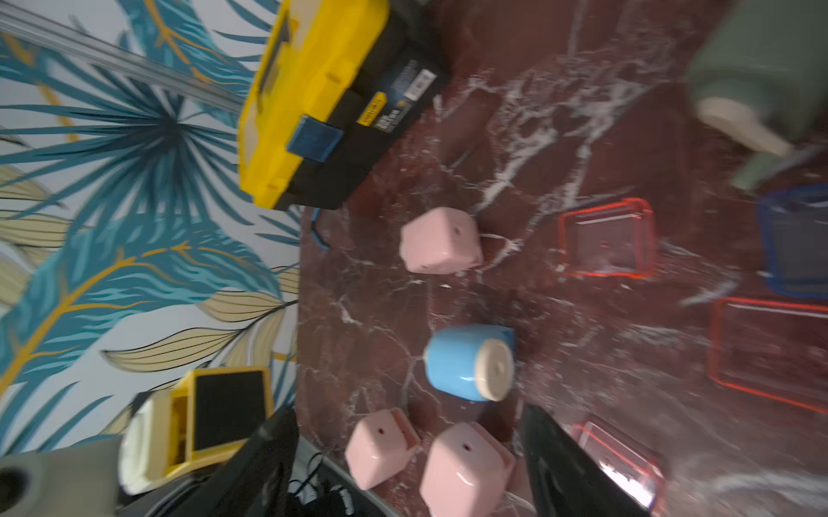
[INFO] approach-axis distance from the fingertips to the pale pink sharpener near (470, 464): 8.9 cm.
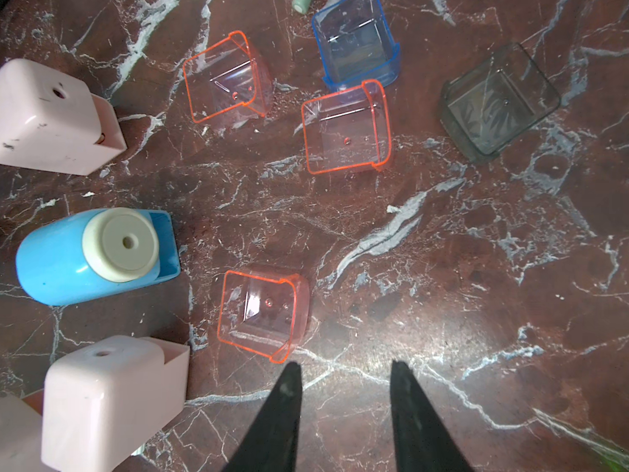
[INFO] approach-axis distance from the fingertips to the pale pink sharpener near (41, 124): 14.8 cm.
